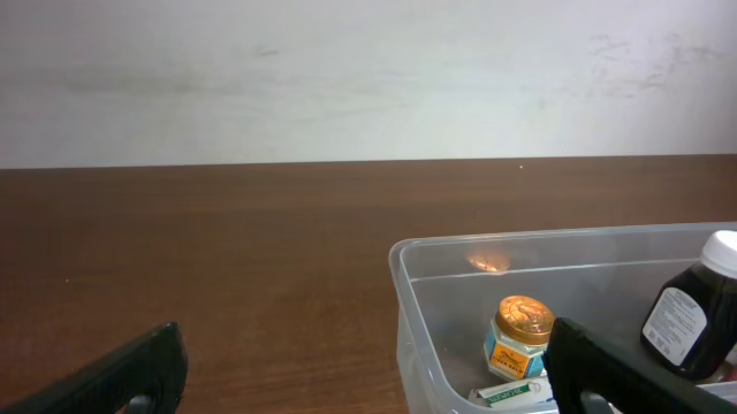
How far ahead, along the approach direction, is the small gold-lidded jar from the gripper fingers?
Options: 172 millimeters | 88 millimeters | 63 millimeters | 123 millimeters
123 millimeters
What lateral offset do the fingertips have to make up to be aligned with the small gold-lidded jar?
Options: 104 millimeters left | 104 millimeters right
104 millimeters right
